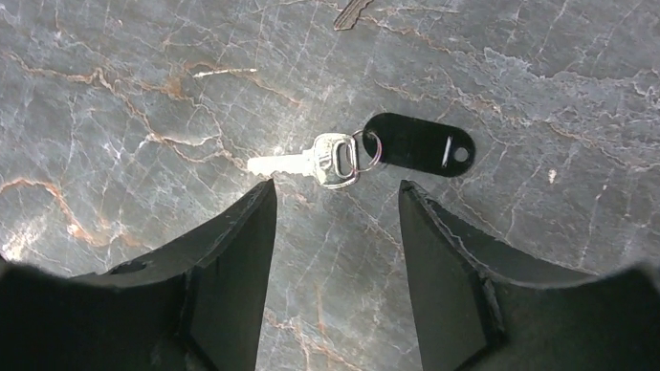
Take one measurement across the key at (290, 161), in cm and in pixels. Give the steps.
Physical size ≈ 5.3 cm
Opposite edges: (248, 161), (357, 161)
Size in pixels = 357 - 248 = 109 px
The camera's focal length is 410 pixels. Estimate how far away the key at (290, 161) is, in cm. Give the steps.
Distance from the camera = focal length × physical size / size in pixels = 410 × 5.3 / 109 = 19.9 cm
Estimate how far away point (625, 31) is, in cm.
16.9
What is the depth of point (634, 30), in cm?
16.8
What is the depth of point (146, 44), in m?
0.212
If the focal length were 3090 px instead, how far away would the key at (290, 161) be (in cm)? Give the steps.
Distance from the camera = focal length × physical size / size in pixels = 3090 × 5.3 / 109 = 150.2 cm
